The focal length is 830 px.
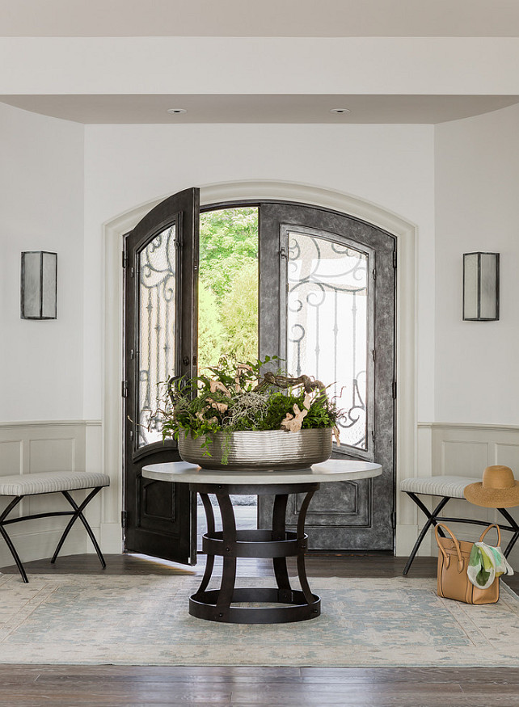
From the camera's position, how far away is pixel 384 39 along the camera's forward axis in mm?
5273

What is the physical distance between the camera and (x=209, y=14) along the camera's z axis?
491 cm

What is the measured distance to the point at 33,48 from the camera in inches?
208

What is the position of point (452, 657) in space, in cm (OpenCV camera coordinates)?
(83, 132, 361)

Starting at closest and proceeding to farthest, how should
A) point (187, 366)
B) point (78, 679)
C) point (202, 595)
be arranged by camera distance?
point (78, 679) → point (202, 595) → point (187, 366)

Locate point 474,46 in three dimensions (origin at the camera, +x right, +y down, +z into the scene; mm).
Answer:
(1361, -1941, 5270)

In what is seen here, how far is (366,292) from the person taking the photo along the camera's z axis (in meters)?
6.01

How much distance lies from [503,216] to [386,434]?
5.58 feet

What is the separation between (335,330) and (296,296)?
38 cm

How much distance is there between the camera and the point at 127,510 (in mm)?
5879

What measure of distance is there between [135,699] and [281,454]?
1296 millimetres

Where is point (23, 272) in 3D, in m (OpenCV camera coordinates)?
(-1.61, -0.55, 5.67)

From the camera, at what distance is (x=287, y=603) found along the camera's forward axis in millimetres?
4402

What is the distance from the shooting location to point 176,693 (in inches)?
126

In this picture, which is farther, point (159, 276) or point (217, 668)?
point (159, 276)

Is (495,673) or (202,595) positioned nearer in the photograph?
(495,673)

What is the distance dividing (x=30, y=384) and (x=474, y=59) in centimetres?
362

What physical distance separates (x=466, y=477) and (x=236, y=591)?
2.03m

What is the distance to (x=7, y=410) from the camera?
5.62 meters

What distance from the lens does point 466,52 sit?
5.27 meters

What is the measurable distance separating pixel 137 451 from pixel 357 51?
3036 millimetres

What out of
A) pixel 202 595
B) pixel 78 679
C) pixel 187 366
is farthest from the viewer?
pixel 187 366

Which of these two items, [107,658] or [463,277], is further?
[463,277]
